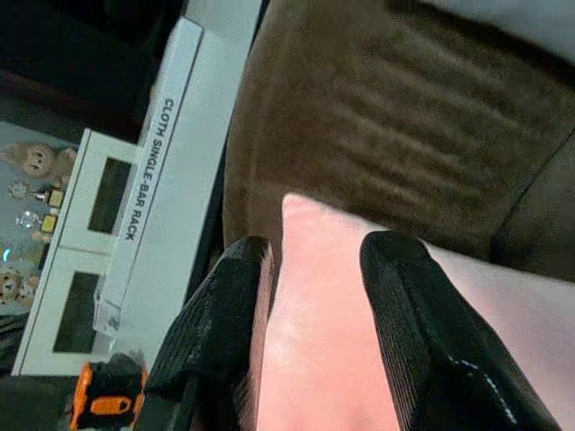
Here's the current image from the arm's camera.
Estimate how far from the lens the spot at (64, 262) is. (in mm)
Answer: 935 millimeters
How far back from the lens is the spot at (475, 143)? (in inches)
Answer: 17.2 inches
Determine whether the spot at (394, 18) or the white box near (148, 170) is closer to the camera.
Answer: The spot at (394, 18)
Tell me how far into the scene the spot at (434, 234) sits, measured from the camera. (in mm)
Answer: 466 millimeters
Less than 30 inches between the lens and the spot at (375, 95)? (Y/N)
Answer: Y
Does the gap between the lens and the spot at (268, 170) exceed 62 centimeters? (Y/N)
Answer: N
